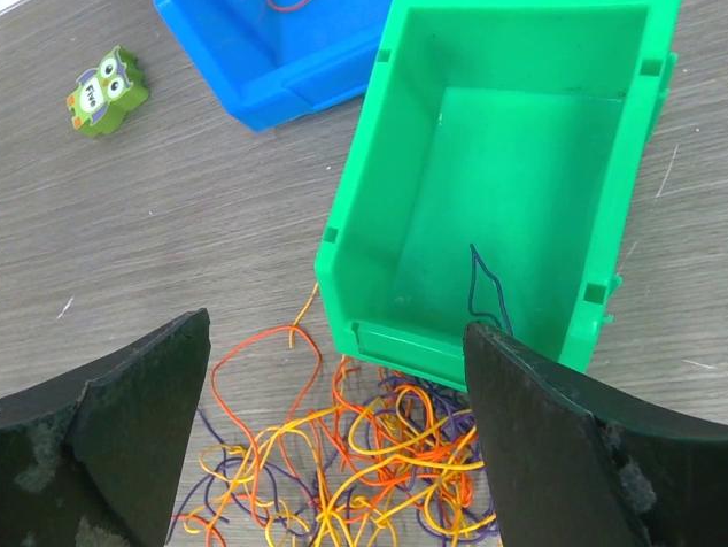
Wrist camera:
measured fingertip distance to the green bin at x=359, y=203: 0.101m
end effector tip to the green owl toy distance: 0.365m
